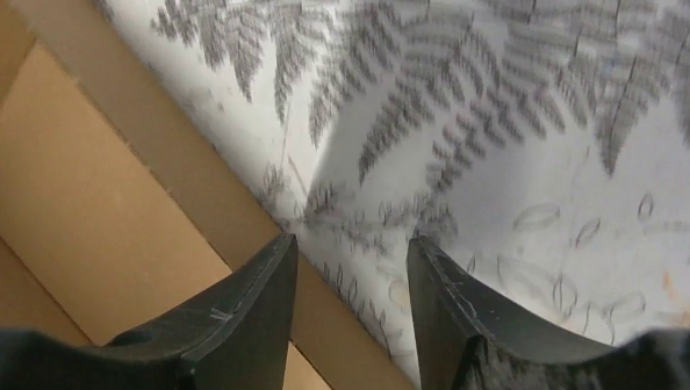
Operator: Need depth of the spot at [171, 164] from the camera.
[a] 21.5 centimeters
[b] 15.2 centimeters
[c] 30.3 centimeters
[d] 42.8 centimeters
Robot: [b]
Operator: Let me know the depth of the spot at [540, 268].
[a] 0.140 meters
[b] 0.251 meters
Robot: [a]
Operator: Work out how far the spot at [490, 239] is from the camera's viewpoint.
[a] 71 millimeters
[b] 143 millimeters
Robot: [b]
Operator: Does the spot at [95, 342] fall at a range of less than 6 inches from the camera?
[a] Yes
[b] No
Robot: [b]
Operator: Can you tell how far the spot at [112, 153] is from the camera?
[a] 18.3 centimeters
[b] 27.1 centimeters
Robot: [a]
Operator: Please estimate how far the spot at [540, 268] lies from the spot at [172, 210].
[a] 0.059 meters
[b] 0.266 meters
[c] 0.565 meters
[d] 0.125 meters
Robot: [d]
